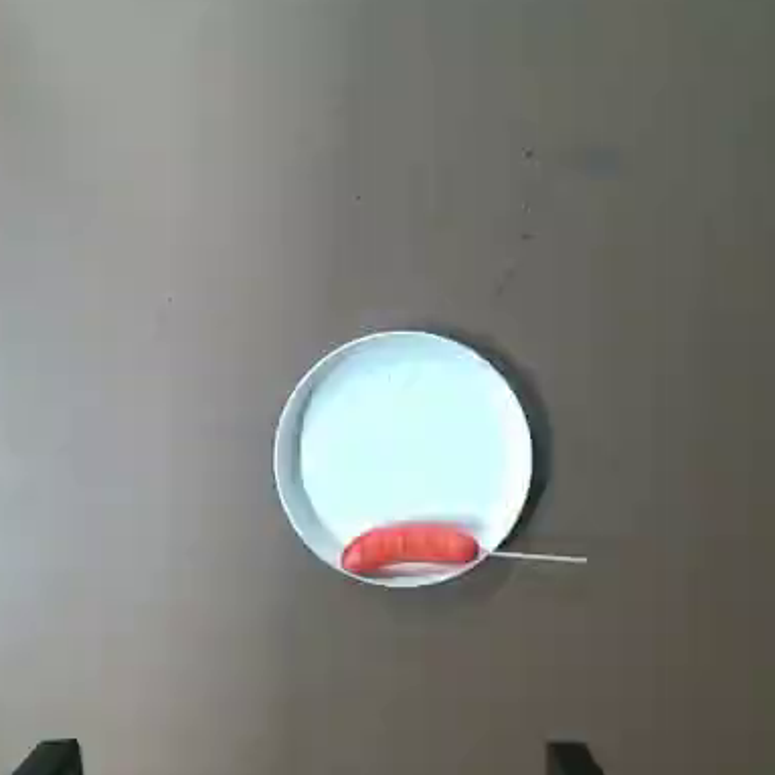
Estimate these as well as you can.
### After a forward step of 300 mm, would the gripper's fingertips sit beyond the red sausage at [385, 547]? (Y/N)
N.

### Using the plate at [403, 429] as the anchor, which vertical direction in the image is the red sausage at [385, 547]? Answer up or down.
Down.

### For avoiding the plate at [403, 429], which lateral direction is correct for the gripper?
Left.

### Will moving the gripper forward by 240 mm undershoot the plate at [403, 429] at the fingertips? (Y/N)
Y.

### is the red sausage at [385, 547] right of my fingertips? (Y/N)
Y.

